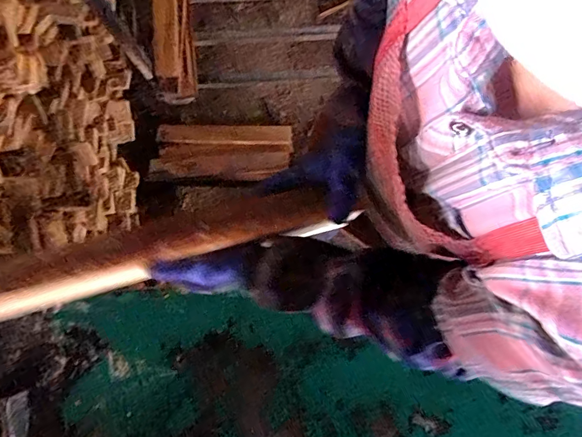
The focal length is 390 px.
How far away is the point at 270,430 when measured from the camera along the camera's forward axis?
599mm

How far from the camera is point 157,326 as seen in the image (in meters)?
0.611

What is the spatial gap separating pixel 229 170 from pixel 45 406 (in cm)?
102.9

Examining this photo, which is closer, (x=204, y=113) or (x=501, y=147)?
(x=501, y=147)

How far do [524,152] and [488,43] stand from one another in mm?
57

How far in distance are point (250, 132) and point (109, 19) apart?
0.595 m

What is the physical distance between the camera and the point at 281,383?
0.608m

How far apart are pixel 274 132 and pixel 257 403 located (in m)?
1.125

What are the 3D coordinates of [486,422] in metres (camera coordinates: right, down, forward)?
(0.304, 0.317, 0.604)

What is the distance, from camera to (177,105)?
59.15 inches

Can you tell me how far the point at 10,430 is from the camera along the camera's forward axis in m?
0.584

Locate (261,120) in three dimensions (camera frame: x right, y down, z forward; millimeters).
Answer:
(-118, -394, 1552)

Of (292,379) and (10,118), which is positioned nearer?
(292,379)

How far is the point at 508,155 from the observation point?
0.182 metres

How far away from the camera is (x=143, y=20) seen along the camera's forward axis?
1479mm

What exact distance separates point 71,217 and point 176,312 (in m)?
0.557

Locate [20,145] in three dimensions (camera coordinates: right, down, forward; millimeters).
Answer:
(-577, -154, 826)

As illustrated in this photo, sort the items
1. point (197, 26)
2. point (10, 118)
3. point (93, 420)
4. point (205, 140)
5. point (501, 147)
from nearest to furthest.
1. point (501, 147)
2. point (93, 420)
3. point (10, 118)
4. point (197, 26)
5. point (205, 140)

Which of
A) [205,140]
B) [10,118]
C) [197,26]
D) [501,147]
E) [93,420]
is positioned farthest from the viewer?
[205,140]

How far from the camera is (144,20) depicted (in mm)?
1483

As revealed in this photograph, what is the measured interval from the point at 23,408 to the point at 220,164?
1047mm

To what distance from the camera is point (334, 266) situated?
1.434 feet

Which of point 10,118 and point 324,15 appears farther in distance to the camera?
point 324,15
